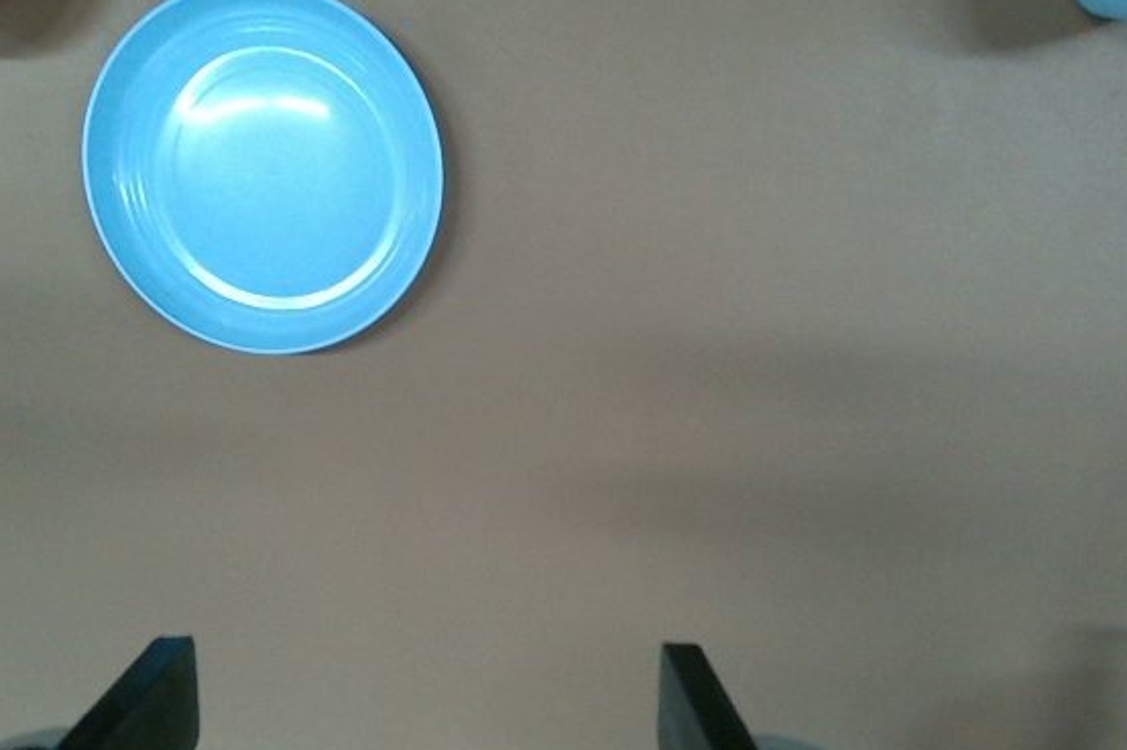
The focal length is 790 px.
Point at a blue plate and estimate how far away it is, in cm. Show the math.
Position in the image: (263, 147)
Opposite edges: (84, 166), (440, 166)
Apparent span = 440 − 84 = 356 px
Actual span ≈ 19.8 cm
Distance from the camera = focal length × actual span / apparent span = 790 × 19.8 / 356 = 43.9 cm
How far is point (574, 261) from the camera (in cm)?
45.6
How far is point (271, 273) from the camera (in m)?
0.459
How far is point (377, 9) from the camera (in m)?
0.428
